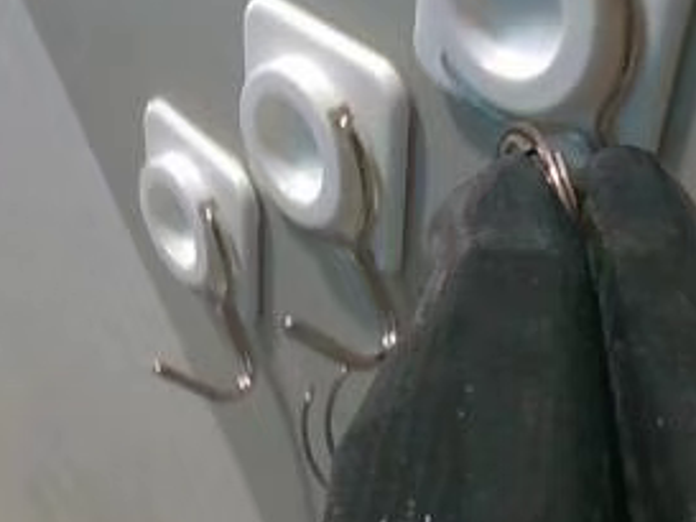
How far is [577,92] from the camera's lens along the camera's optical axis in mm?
119

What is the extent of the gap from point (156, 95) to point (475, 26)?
12.0cm

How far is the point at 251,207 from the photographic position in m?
0.208

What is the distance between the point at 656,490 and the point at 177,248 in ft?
0.600

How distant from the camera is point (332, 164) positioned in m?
0.166

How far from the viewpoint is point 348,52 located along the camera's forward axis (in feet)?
0.533

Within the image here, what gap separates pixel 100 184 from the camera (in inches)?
11.02

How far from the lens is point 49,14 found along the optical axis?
27.2 cm

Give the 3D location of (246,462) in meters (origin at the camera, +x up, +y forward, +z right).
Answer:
(-0.047, 0.259, -0.023)

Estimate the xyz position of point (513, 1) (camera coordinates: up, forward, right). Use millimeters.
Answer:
(32, 124, 20)

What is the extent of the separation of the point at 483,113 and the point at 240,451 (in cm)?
14.1

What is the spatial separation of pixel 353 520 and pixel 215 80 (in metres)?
0.157

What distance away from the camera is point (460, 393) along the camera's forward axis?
0.064 metres

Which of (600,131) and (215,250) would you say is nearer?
(600,131)

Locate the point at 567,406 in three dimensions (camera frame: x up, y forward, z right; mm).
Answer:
(-9, 63, 13)

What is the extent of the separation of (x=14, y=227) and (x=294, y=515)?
0.540 feet

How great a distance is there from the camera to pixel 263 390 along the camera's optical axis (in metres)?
0.235

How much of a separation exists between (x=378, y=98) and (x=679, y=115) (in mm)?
55

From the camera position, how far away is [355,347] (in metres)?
0.197
